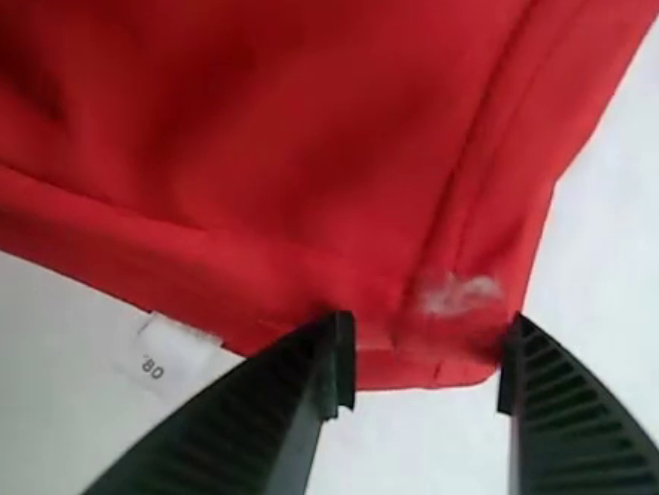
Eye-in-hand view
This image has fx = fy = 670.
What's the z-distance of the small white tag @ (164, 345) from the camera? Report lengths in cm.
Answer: Roughly 17 centimetres.
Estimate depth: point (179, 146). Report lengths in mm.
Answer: Roughly 141 millimetres.
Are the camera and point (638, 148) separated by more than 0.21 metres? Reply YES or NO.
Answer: NO.
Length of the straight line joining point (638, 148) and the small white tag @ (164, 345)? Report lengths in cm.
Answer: Roughly 12 centimetres.
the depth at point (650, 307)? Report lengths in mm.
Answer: Roughly 155 millimetres.
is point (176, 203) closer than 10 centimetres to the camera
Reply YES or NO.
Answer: NO.
